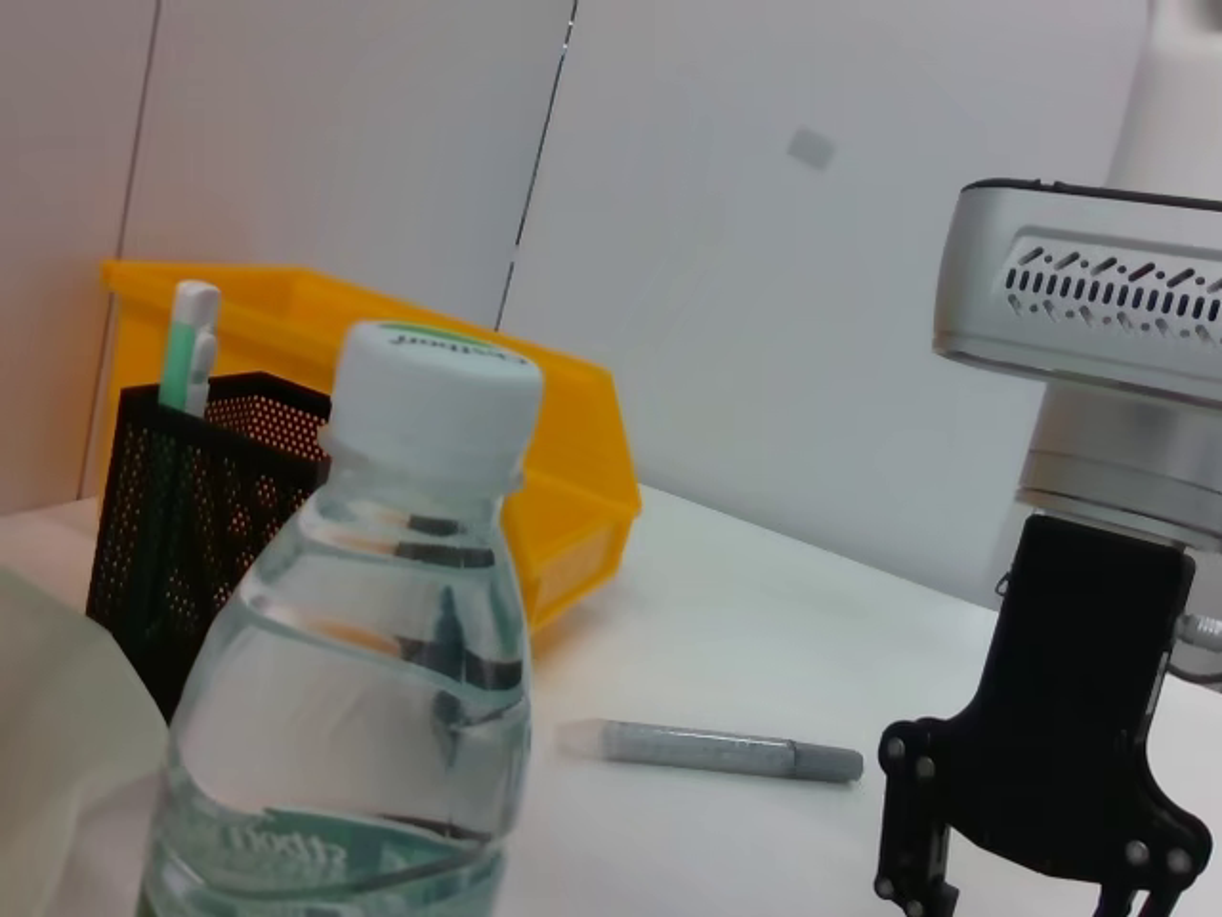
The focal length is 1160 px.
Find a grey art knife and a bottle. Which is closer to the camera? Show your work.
Grey art knife: at (716, 751), depth: about 45.8 cm
Bottle: at (382, 650), depth: about 17.1 cm
Comparison: 17.1 < 45.8
Answer: bottle
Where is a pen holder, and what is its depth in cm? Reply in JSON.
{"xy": [191, 509], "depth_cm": 35.6}
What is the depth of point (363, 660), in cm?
17.0
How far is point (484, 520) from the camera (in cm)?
17.8
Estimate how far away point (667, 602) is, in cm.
62.3
